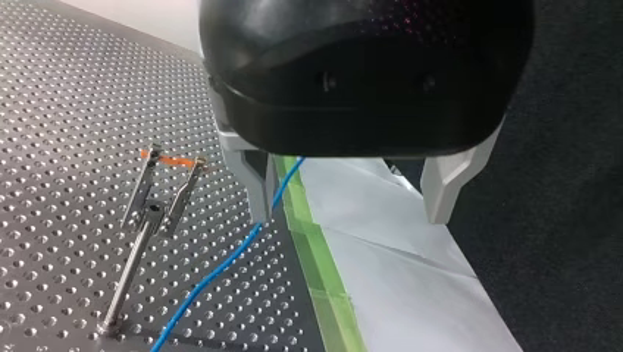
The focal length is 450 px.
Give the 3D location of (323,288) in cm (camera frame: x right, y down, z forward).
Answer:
(0.8, 11.0, 49.6)

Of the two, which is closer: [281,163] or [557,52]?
[281,163]

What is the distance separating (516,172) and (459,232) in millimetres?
141

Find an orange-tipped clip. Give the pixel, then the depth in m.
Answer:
[155,209], 0.283 m

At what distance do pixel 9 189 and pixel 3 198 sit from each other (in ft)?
0.039

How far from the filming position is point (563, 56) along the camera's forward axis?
713mm

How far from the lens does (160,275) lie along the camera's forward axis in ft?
1.341

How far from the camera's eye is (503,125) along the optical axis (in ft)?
2.579

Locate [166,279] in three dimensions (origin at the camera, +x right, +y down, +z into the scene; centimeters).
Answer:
(-13.5, 8.1, 40.3)

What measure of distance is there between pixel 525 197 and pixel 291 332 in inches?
19.01

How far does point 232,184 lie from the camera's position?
57.1 cm

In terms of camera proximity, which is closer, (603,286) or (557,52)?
(603,286)

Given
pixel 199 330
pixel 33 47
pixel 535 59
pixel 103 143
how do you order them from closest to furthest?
pixel 199 330 < pixel 103 143 < pixel 33 47 < pixel 535 59

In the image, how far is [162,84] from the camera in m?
0.696

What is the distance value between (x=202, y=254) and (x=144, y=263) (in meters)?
0.059

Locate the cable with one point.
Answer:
[221,270]

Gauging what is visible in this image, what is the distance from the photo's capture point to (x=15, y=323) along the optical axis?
31.2 centimetres

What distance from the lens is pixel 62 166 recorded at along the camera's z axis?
1.483 ft

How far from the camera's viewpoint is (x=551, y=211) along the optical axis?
0.675 m
